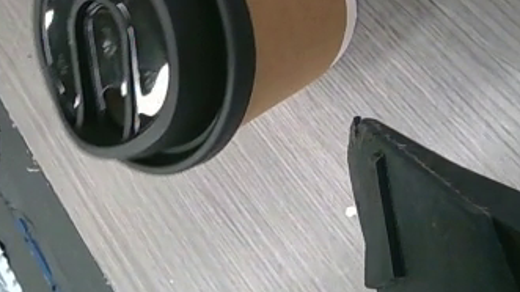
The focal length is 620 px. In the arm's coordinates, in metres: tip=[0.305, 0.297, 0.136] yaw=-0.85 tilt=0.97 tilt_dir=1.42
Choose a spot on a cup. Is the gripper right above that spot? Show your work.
Cup: pixel (183, 24)
Where the gripper would land: (242, 106)
Gap right in the image ≈ -0.011 m
Gap up in the image ≈ 0.023 m
Image right, in the arm's axes = (cos(yaw), sin(yaw)) = (cos(-0.85), sin(-0.85)) = (0.660, -0.751)
Image up, in the arm's axes = (-sin(yaw), cos(yaw)) = (0.751, 0.660)
Move = gap right × image right + gap up × image up = -0.011 × (0.660, -0.751) + 0.023 × (0.751, 0.660) = (0.010, 0.023) m
Goal = tip + move = (0.305, 0.297) + (0.010, 0.023) = (0.315, 0.320) m
Distance to move = √(0.010² + 0.023²) = 0.025 m
Lined up (within 0.02 m)? 0.025 ≥ 0.02, so no
